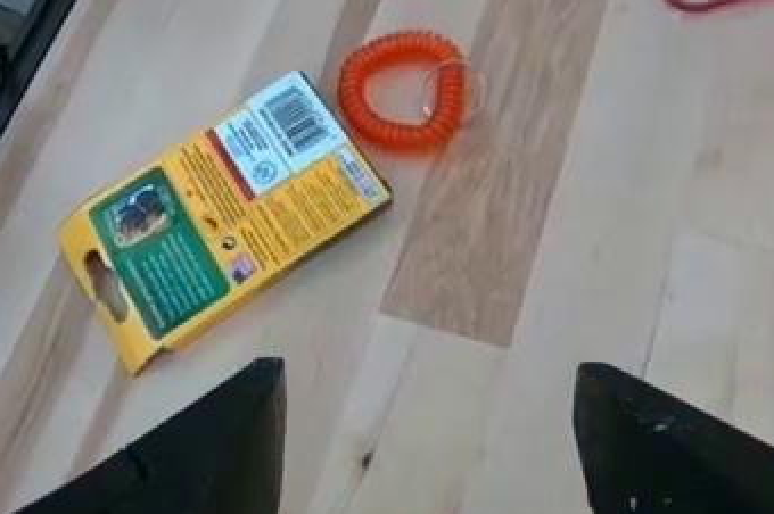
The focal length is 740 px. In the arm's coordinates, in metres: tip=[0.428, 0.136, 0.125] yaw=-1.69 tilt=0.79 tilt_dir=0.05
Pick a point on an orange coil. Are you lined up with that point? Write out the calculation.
Orange coil: at (399, 48)
Going straight down, the gripper lands at: (473, 494)
Error right in the image ≈ -0.018 m
Error up in the image ≈ 0.168 m
Image right, in the arm's axes = (cos(yaw), sin(yaw)) = (cos(-1.69), sin(-1.69)) = (-0.119, -0.993)
Image up, in the arm's axes = (-sin(yaw), cos(yaw)) = (0.993, -0.119)
Move = error right × image right + error up × image up = -0.018 × (-0.119, -0.993) + 0.168 × (0.993, -0.119) = (0.169, -0.002) m
Target = tip + move = (0.428, 0.136) + (0.169, -0.002) = (0.597, 0.134) m
Distance to move = √(0.169² + (-0.002)²) = 0.169 m
Lined up (within 0.02 m)? 0.169 ≥ 0.02, so no
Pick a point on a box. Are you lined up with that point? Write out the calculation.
Box: at (258, 192)
Going straight down, the gripper lands at: (473, 494)
Error right in the image ≈ -0.071 m
Error up in the image ≈ 0.106 m
Image right, in the arm's axes = (cos(yaw), sin(yaw)) = (cos(-1.69), sin(-1.69)) = (-0.119, -0.993)
Image up, in the arm's axes = (-sin(yaw), cos(yaw)) = (0.993, -0.119)
Move = error right × image right + error up × image up = -0.071 × (-0.119, -0.993) + 0.106 × (0.993, -0.119) = (0.114, 0.058) m
Target = tip + move = (0.428, 0.136) + (0.114, 0.058) = (0.542, 0.194) m
Distance to move = √(0.114² + 0.058²) = 0.128 m
Lined up (within 0.02 m)? 0.128 ≥ 0.02, so no
